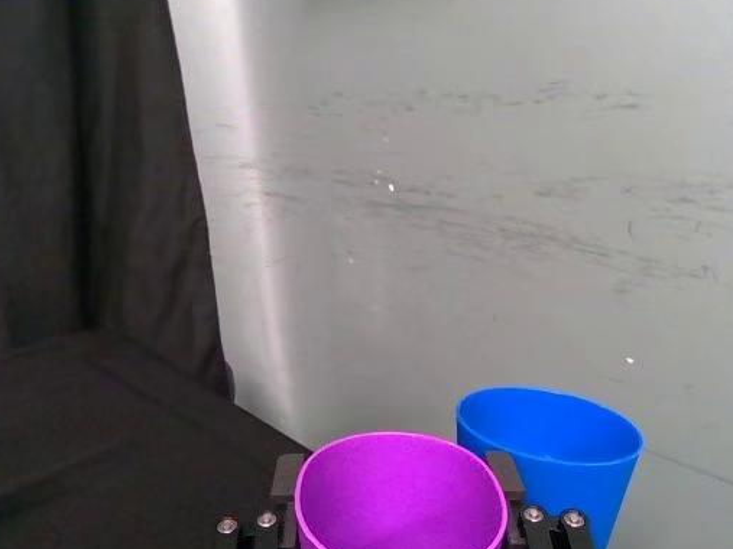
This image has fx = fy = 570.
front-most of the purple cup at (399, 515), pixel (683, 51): the purple cup at (399, 515)
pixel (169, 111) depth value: 81.4 centimeters
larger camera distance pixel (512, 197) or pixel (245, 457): pixel (512, 197)
